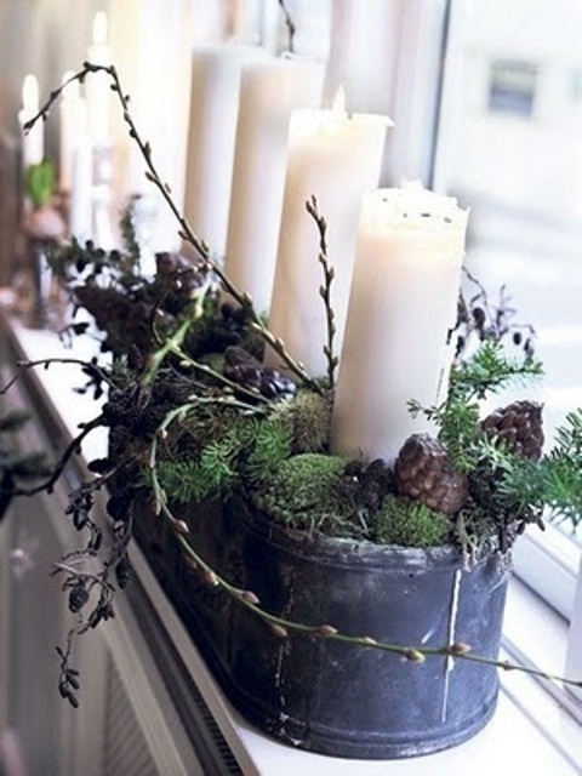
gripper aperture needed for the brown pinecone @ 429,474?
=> 3.7 cm
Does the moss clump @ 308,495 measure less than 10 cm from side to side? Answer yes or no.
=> yes
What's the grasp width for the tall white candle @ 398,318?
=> 6.6 cm
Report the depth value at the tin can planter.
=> 106.6 cm
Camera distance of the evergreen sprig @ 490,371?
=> 116.4 cm
